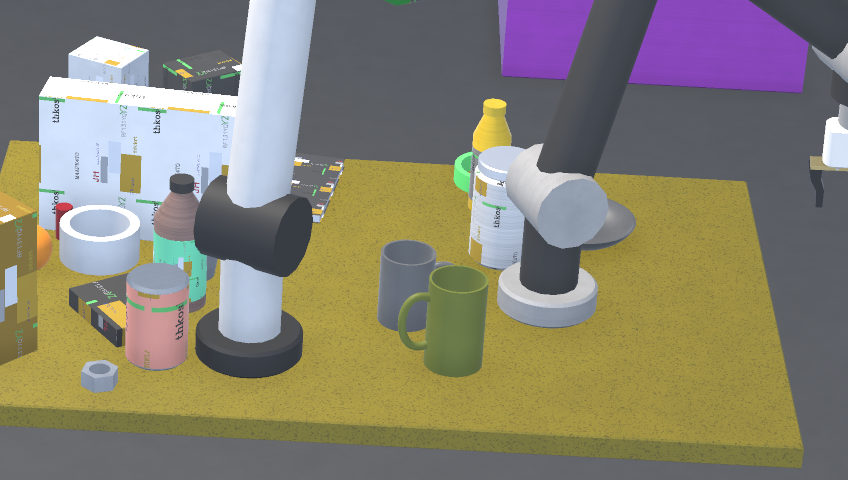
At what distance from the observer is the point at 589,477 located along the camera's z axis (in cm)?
470.0

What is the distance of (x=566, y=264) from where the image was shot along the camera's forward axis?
3.593 metres

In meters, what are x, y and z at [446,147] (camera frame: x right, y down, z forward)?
(0.044, -0.183, 5.756)

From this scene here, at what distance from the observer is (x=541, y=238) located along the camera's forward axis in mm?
3575

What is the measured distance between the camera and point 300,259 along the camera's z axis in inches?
135.45

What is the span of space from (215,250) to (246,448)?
1348mm

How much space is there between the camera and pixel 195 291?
3.573m

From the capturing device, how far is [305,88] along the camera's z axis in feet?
19.564

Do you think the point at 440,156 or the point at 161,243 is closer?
the point at 161,243

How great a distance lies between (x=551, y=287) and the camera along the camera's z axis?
3602 millimetres

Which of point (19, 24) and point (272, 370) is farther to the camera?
point (19, 24)

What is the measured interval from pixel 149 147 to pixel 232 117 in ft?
0.387

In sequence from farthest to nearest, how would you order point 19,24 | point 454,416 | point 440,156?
point 19,24, point 440,156, point 454,416

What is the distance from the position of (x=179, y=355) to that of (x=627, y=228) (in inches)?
26.81

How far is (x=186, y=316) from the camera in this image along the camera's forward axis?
11.298 ft

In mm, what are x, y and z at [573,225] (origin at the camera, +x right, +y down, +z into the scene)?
(182, -18, 3550)

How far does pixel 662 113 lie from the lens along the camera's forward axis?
596.1 centimetres

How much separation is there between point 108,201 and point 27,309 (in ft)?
1.048

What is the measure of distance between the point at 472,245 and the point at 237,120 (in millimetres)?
483

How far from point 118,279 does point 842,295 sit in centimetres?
205.7

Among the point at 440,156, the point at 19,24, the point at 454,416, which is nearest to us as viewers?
the point at 454,416

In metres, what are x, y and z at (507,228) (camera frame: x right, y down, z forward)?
(0.106, -0.015, 3.696)
